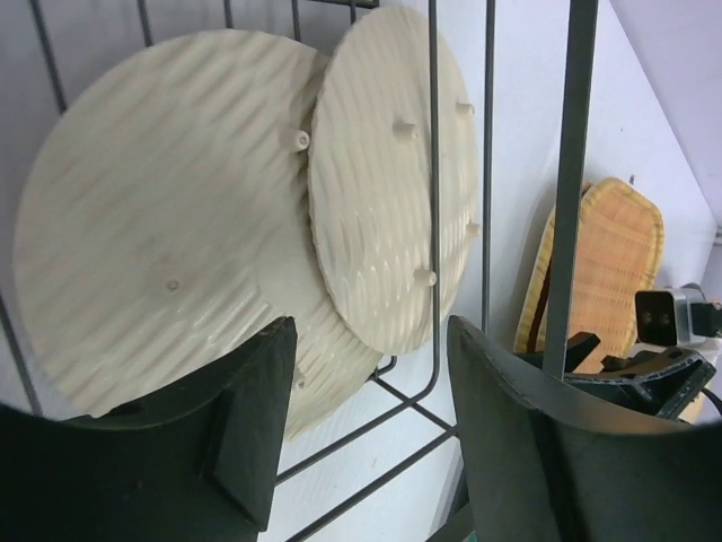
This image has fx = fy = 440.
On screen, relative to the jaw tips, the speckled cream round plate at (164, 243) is higher.
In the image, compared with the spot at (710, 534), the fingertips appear higher.
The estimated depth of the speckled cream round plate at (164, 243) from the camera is 5.9in.
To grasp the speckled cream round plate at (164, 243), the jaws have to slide left.
